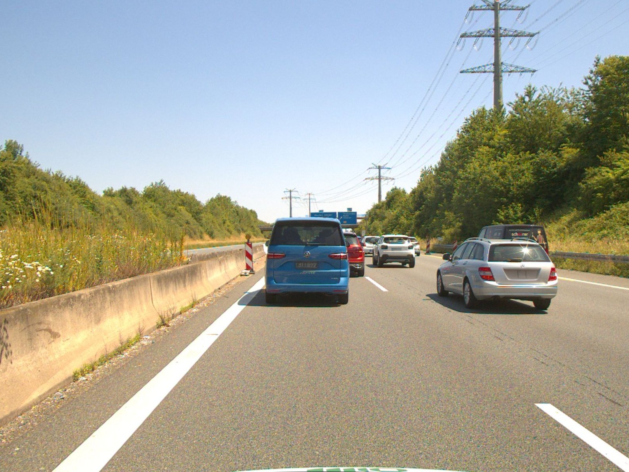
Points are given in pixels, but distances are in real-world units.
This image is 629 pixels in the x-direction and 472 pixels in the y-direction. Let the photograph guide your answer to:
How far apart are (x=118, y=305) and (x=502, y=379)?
5.07 metres

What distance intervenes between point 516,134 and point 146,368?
56.5m

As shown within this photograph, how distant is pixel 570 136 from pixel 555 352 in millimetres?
48537

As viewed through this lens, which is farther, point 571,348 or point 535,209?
point 535,209

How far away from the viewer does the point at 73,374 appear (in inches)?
254

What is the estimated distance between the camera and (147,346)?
28.6 ft

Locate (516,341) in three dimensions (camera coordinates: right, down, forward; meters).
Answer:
(2.93, 1.46, 9.19)

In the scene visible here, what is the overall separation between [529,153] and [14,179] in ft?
161

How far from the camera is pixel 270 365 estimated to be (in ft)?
24.5

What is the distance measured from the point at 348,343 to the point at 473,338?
2.02 metres

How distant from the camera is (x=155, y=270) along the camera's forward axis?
11970 mm

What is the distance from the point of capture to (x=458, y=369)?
24.0ft

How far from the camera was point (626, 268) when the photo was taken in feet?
84.3

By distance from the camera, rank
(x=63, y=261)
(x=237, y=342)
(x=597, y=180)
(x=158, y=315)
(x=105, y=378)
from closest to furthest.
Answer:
(x=105, y=378), (x=63, y=261), (x=237, y=342), (x=158, y=315), (x=597, y=180)

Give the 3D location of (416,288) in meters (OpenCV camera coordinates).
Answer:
(2.94, 1.45, 18.26)

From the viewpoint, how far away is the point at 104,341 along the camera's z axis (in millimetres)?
7794

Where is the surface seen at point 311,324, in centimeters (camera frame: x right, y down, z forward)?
(-6, 145, 1094)

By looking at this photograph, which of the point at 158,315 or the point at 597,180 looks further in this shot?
the point at 597,180

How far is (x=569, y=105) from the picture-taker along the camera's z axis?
2202 inches

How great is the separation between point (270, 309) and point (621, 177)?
1271 inches

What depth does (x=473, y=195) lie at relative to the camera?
190 ft

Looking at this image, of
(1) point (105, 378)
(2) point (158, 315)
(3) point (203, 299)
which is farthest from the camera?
(3) point (203, 299)

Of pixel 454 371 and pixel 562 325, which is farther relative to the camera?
pixel 562 325
